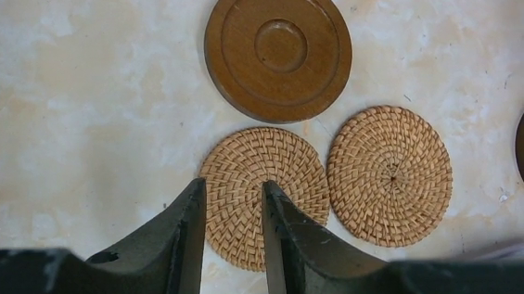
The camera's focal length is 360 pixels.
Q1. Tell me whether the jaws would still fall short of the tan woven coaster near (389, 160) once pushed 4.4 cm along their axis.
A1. Yes.

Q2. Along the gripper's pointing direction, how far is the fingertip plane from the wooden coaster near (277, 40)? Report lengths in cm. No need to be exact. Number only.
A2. 14

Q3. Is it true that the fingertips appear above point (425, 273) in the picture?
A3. Yes.

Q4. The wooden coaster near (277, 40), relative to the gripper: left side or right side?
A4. right

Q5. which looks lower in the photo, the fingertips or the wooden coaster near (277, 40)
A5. The fingertips.

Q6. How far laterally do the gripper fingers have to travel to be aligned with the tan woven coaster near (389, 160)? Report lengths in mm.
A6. right 117

